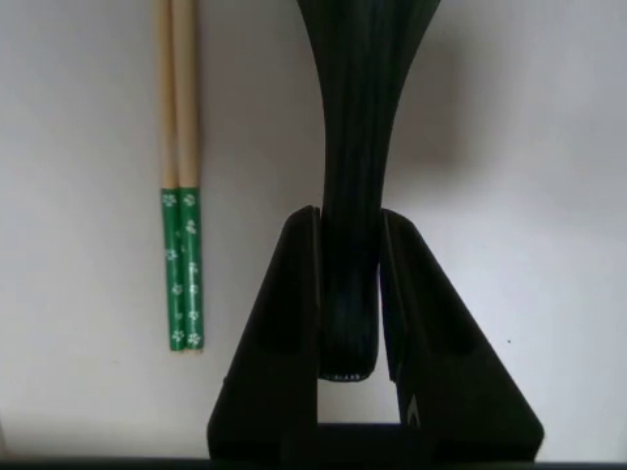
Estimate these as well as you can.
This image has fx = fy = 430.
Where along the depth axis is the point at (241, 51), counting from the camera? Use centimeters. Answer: 15.7
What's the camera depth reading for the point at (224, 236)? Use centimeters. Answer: 18.1
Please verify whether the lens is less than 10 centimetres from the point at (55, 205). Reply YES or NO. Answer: NO.
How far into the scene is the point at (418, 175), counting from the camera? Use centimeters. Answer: 17.0
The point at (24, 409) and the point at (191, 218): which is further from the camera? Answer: point at (24, 409)
